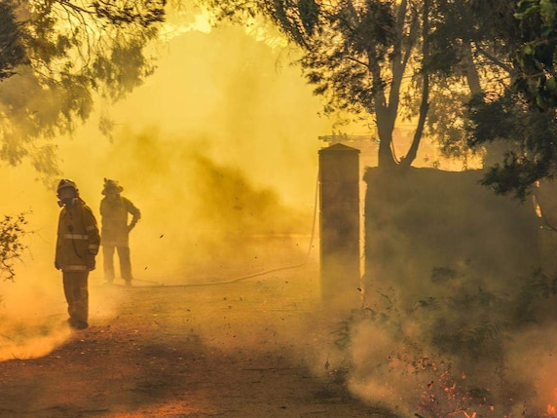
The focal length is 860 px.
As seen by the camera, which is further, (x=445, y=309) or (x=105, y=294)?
(x=105, y=294)

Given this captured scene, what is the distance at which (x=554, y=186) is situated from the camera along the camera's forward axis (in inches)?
687

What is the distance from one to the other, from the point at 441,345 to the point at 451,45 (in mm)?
3974

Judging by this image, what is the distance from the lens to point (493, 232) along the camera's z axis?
1623 centimetres

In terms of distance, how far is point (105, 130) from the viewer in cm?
3051

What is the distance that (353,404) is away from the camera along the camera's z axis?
28.6ft

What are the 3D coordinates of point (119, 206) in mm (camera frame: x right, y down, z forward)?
(-3445, -63, 18505)

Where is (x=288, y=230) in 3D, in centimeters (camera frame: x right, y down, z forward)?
(41, 87, 3507)

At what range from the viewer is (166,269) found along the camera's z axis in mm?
22002

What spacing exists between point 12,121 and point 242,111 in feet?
88.6

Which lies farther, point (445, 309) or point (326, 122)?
point (326, 122)

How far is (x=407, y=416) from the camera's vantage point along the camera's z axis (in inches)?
322

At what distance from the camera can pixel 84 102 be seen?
21.3 m

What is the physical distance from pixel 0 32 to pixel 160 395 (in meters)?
4.59

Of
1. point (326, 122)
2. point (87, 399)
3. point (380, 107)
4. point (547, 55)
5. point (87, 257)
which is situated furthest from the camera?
point (326, 122)

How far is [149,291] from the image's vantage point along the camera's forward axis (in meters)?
17.3

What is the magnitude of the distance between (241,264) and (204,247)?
5.39 meters

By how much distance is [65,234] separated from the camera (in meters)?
12.9

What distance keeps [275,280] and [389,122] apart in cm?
472

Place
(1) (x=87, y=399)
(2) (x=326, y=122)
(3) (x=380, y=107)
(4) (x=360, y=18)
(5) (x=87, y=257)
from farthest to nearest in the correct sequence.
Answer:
(2) (x=326, y=122), (3) (x=380, y=107), (5) (x=87, y=257), (4) (x=360, y=18), (1) (x=87, y=399)

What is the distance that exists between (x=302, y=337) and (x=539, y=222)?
627 centimetres

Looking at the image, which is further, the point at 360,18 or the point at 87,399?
the point at 360,18

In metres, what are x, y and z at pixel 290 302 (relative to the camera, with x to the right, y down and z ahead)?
(0.22, 1.71, 15.78)
